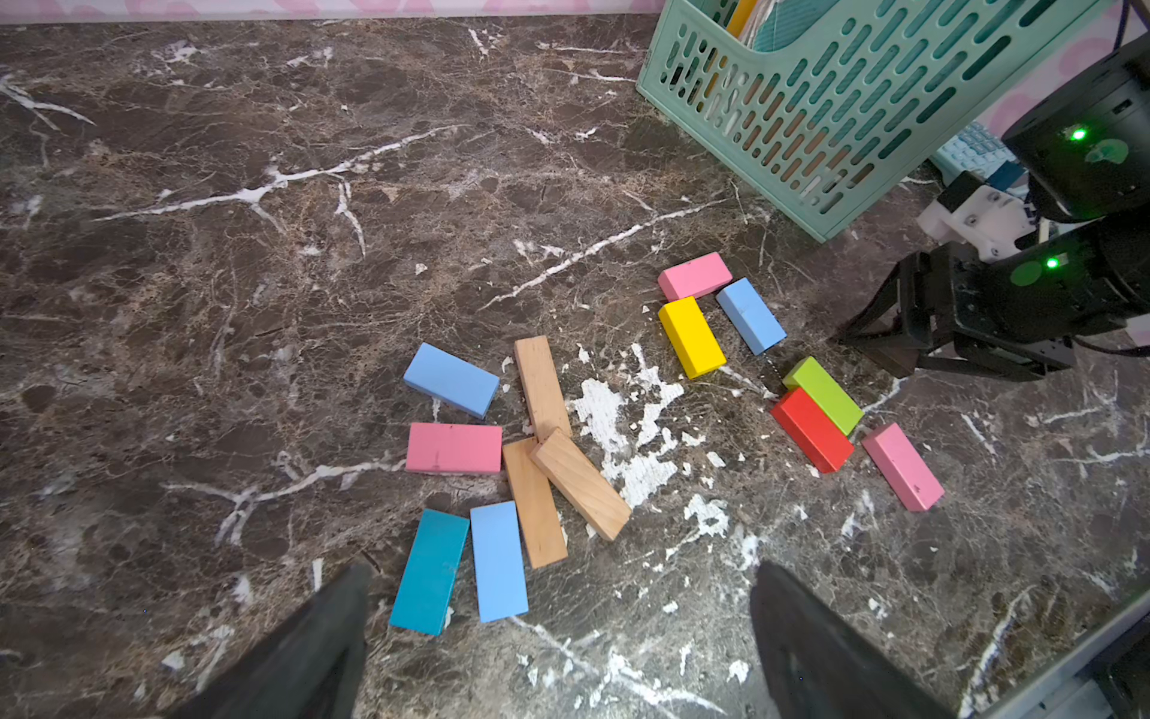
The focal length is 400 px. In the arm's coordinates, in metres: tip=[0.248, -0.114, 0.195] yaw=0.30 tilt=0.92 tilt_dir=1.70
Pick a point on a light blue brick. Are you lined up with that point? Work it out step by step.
Light blue brick: pixel (498, 559)
Going straight down, the gripper lands at: (502, 567)
Error right in the picture ≈ -0.003 m
Error up in the picture ≈ 0.004 m
Picture right, in the arm's axes = (cos(yaw), sin(yaw)) = (cos(0.30), sin(0.30)) = (0.955, 0.296)
Picture up, in the arm's axes = (-sin(yaw), cos(yaw)) = (-0.296, 0.955)
Move = error right × picture right + error up × picture up = -0.003 × (0.955, 0.296) + 0.004 × (-0.296, 0.955) = (-0.004, 0.003) m
New position = tip + move = (0.248, -0.114) + (-0.004, 0.003) = (0.244, -0.111) m
Length of the move = √((-0.004)² + 0.003²) = 0.005 m
Lined up (within 0.02 m)? 0.005 < 0.02, so yes
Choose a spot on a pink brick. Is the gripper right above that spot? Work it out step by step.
Pink brick: pixel (693, 275)
Going straight down, the gripper lands at: (502, 567)
Error right in the picture ≈ 0.153 m
Error up in the picture ≈ 0.216 m
Picture right, in the arm's axes = (cos(yaw), sin(yaw)) = (cos(0.30), sin(0.30)) = (0.955, 0.296)
Picture up, in the arm's axes = (-sin(yaw), cos(yaw)) = (-0.296, 0.955)
Move = error right × picture right + error up × picture up = 0.153 × (0.955, 0.296) + 0.216 × (-0.296, 0.955) = (0.082, 0.252) m
New position = tip + move = (0.248, -0.114) + (0.082, 0.252) = (0.330, 0.138) m
Length of the move = √(0.082² + 0.252²) = 0.265 m
Lined up (within 0.02 m)? 0.265 ≥ 0.02, so no
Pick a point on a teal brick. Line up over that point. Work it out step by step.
Teal brick: pixel (430, 568)
Going straight down, the gripper lands at: (502, 567)
Error right in the picture ≈ -0.043 m
Error up in the picture ≈ 0.000 m
Picture right, in the arm's axes = (cos(yaw), sin(yaw)) = (cos(0.30), sin(0.30)) = (0.955, 0.296)
Picture up, in the arm's axes = (-sin(yaw), cos(yaw)) = (-0.296, 0.955)
Move = error right × picture right + error up × picture up = -0.043 × (0.955, 0.296) + 0.000 × (-0.296, 0.955) = (-0.041, -0.013) m
New position = tip + move = (0.248, -0.114) + (-0.041, -0.013) = (0.207, -0.127) m
Length of the move = √((-0.041)² + (-0.013)²) = 0.043 m
Lined up before the move (within 0.02 m)? 0.043 ≥ 0.02, so no
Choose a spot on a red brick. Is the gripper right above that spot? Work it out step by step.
Red brick: pixel (809, 430)
Going straight down, the gripper lands at: (502, 567)
Error right in the picture ≈ 0.234 m
Error up in the picture ≈ 0.089 m
Picture right, in the arm's axes = (cos(yaw), sin(yaw)) = (cos(0.30), sin(0.30)) = (0.955, 0.296)
Picture up, in the arm's axes = (-sin(yaw), cos(yaw)) = (-0.296, 0.955)
Move = error right × picture right + error up × picture up = 0.234 × (0.955, 0.296) + 0.089 × (-0.296, 0.955) = (0.197, 0.154) m
New position = tip + move = (0.248, -0.114) + (0.197, 0.154) = (0.445, 0.040) m
Length of the move = √(0.197² + 0.154²) = 0.250 m
Lined up (within 0.02 m)? 0.250 ≥ 0.02, so no
